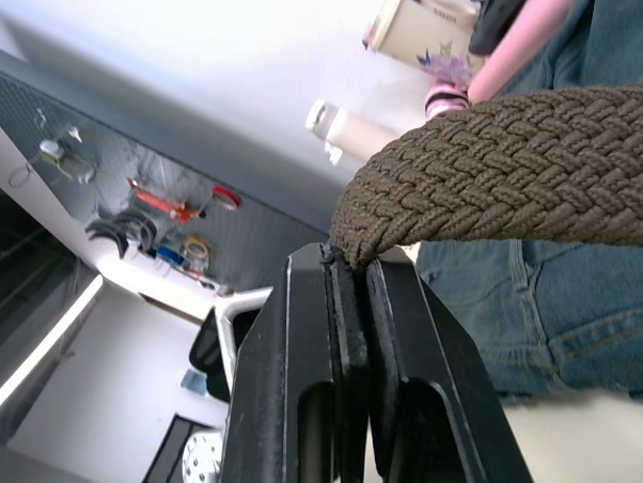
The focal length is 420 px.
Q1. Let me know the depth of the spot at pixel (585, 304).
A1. 8.6 in

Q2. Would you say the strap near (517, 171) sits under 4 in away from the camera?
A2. yes

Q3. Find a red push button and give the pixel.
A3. no red push button in this image

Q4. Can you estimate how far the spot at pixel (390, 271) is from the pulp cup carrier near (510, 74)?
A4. no pulp cup carrier visible

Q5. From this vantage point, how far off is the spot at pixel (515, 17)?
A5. 18.5 in

